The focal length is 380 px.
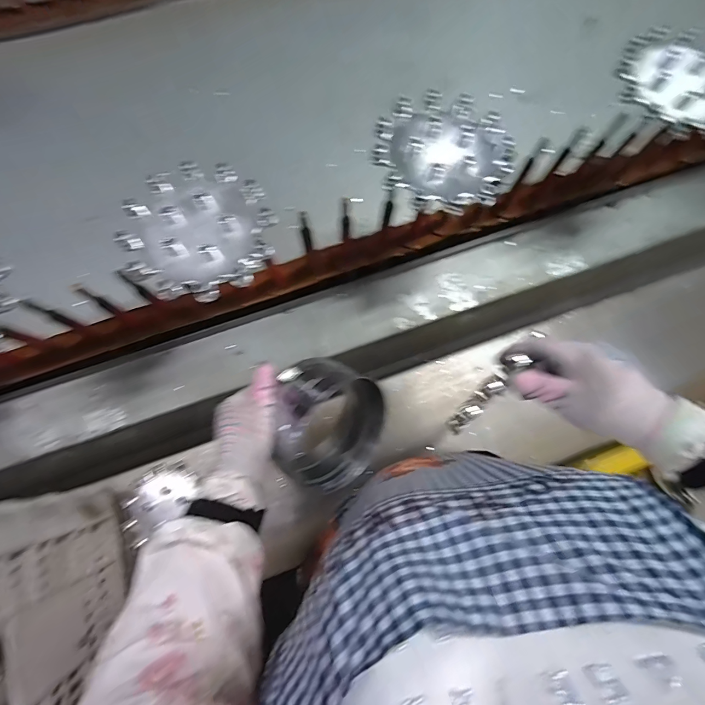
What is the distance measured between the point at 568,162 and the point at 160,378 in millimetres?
652

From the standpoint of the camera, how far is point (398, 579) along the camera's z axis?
193mm

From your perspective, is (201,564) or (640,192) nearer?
(201,564)

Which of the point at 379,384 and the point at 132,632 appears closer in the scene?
the point at 132,632

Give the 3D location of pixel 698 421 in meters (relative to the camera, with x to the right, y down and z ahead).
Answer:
(0.287, 0.057, 0.313)

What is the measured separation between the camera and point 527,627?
0.179m

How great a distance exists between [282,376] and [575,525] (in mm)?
363

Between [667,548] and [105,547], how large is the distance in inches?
28.75

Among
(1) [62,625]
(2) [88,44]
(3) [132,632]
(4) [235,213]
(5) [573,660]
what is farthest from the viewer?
(2) [88,44]

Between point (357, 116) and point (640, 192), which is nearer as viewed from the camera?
point (640, 192)

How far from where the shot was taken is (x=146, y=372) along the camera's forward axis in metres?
0.526

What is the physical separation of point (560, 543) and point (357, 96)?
2.514 feet

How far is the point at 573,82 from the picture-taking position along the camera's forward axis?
664 millimetres

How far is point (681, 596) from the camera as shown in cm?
17.3

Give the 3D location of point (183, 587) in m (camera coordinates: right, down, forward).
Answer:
(-0.138, 0.192, 0.309)

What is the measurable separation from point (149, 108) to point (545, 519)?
83.0 centimetres

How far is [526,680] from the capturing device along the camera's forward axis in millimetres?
162

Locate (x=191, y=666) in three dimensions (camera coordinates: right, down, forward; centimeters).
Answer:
(-11.9, 23.2, 27.9)

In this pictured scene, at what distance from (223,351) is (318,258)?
190mm

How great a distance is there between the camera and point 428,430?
0.727m

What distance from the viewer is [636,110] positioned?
1.436ft

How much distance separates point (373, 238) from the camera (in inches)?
20.76

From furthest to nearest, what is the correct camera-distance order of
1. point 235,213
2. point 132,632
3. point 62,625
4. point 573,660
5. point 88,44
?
1. point 88,44
2. point 62,625
3. point 235,213
4. point 132,632
5. point 573,660
